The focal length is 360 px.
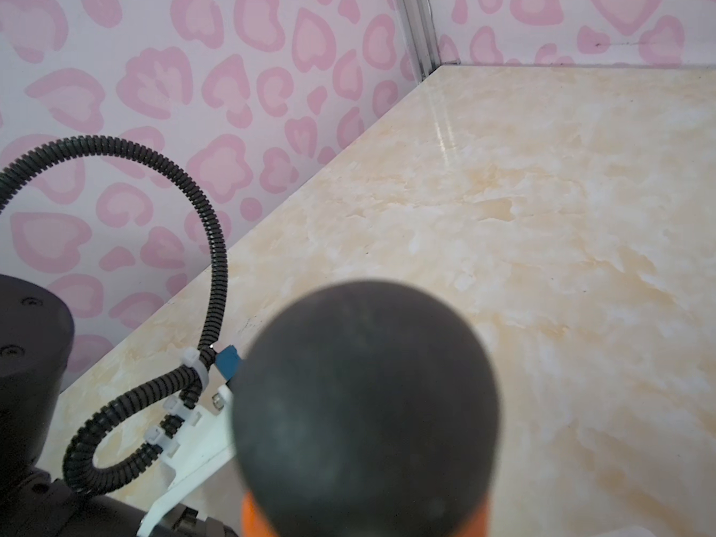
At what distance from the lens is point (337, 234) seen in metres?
0.391

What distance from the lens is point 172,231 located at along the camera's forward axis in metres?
0.500

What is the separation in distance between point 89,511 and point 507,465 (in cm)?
20.0

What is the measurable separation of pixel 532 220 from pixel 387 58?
0.420m

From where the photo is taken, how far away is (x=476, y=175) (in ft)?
1.184

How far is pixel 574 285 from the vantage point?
0.804 ft

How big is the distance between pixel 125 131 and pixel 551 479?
0.518 meters

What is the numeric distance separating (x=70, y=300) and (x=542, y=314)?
0.537 meters

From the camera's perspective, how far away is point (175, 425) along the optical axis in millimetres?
181

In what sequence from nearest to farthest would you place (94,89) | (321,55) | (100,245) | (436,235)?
1. (436,235)
2. (94,89)
3. (100,245)
4. (321,55)

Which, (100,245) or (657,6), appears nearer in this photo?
(657,6)

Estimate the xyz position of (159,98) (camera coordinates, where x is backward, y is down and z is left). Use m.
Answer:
(-0.439, -0.192, 0.238)

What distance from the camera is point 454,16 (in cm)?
53.7

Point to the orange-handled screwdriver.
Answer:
(365, 421)

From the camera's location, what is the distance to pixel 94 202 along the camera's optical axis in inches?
17.30

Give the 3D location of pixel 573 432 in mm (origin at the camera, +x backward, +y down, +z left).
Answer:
(-191, 83, -118)

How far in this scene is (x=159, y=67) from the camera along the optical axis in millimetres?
429

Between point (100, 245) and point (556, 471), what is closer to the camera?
point (556, 471)
